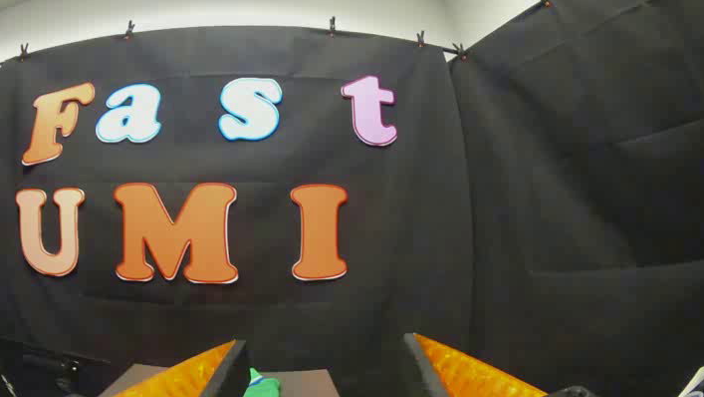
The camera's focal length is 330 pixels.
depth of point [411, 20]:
196.5 cm.
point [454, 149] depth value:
120.6 cm.
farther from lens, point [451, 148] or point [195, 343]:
Point [451, 148].
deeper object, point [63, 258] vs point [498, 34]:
Point [498, 34].
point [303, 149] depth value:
101.0 cm.
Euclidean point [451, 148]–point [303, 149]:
57.0 cm.
